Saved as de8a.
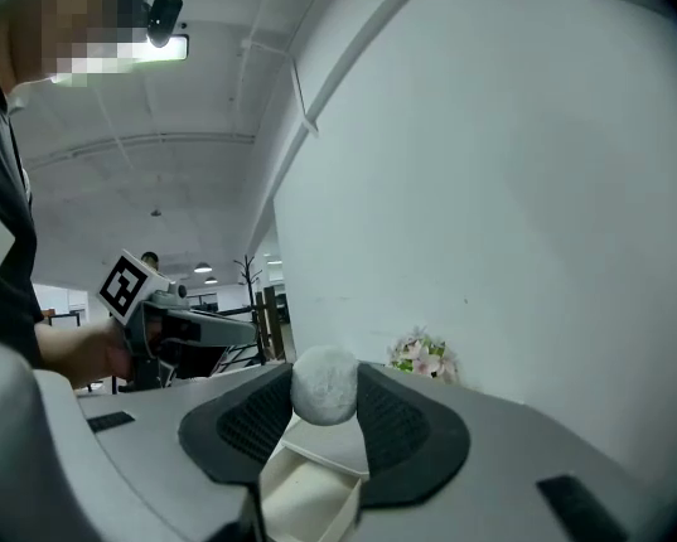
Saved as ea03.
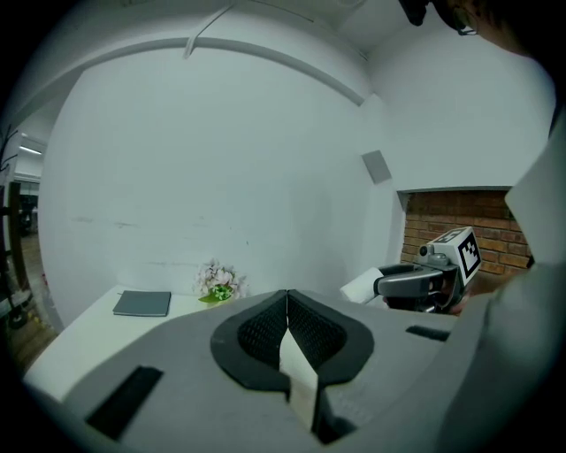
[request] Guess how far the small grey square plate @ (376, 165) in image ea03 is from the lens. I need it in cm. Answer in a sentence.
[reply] From the lens, the small grey square plate @ (376, 165) in image ea03 is about 75 cm away.
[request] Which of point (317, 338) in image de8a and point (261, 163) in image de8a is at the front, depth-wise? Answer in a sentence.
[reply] Of the two, point (317, 338) in image de8a and point (261, 163) in image de8a, the one nearest the camera is point (317, 338) in image de8a.
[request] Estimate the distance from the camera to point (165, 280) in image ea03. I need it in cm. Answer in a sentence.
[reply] As far as I can tell, point (165, 280) in image ea03 is 45 cm from the camera.
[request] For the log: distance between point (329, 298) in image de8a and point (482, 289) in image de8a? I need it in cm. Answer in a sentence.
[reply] The actual distance between point (329, 298) in image de8a and point (482, 289) in image de8a is close to 78 cm.
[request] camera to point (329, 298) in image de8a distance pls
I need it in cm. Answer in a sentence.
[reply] The camera is separated from point (329, 298) in image de8a by 108 cm.
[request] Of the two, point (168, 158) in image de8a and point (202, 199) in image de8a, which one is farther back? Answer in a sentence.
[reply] Of point (168, 158) in image de8a and point (202, 199) in image de8a, the one farther from the camera is point (202, 199) in image de8a.
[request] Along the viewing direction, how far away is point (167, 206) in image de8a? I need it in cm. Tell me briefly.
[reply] Point (167, 206) in image de8a sits 323 cm from the camera.
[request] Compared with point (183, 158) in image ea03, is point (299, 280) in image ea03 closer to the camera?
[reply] nope
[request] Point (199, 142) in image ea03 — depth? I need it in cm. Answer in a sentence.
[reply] The distance between the camera and point (199, 142) in image ea03 comes out to 46 cm.
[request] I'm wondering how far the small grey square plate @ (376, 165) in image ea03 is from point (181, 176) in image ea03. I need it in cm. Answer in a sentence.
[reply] The direct distance between point (181, 176) in image ea03 and the small grey square plate @ (376, 165) in image ea03 works out to 110 cm.
